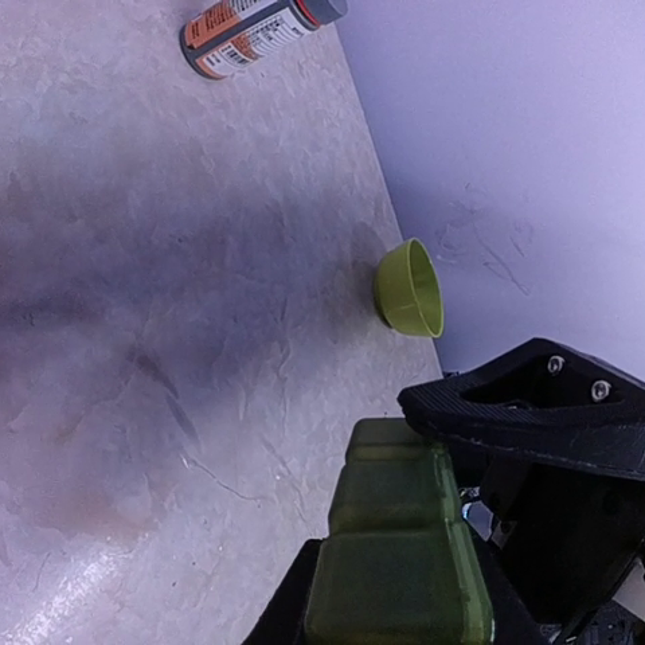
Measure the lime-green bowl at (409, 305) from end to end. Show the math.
Actual size: about 9.4 cm
Endpoints: (395, 248), (417, 334)
Size in the image = sqrt((417 - 395)^2 + (334 - 248)^2) = 89 px
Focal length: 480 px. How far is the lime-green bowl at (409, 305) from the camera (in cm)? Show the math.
Distance = focal length * actual size / size in the image = 480 * 9.4 / 89 = 50.7 cm
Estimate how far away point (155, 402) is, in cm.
21.1
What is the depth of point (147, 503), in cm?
19.1
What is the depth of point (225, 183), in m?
0.300
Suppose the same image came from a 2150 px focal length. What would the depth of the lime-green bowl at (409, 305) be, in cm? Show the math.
Distance = focal length * actual size / size in the image = 2150 * 9.4 / 89 = 227.1 cm
